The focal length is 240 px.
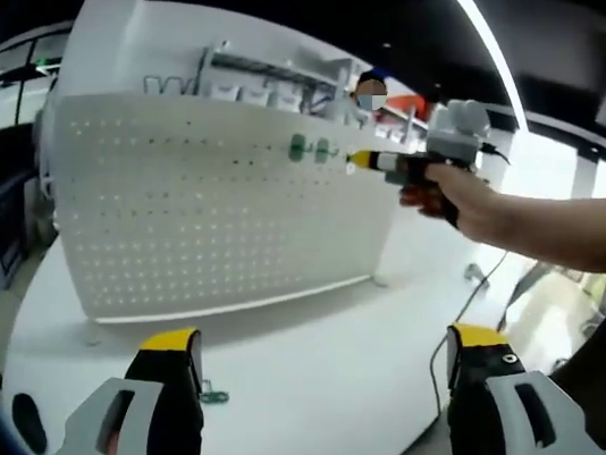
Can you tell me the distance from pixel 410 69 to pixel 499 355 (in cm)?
419.6

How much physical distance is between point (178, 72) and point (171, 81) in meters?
0.124

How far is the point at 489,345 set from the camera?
0.071m

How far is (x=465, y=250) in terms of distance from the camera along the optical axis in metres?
0.995

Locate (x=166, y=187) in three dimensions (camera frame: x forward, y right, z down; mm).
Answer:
(302, -196, -54)

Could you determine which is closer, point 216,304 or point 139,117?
point 139,117

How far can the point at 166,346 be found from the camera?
0.079 metres

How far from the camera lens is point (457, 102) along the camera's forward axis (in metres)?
0.200

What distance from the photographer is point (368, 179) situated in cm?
50.2

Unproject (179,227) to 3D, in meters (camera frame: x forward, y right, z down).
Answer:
(0.334, -0.188, 0.002)

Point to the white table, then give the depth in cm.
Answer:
[330, 372], 34.0 cm

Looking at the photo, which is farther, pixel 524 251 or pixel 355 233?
pixel 355 233

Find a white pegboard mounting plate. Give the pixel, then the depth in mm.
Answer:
[204,212], 348 mm

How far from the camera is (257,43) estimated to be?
87.61 inches

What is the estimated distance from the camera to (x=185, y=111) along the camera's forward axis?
273mm

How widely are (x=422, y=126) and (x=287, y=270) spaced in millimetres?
4263

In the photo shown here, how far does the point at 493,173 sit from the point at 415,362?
17.451 feet

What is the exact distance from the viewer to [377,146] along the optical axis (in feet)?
1.575

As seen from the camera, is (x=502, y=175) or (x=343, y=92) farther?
(x=502, y=175)

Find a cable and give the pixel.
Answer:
[465,306]
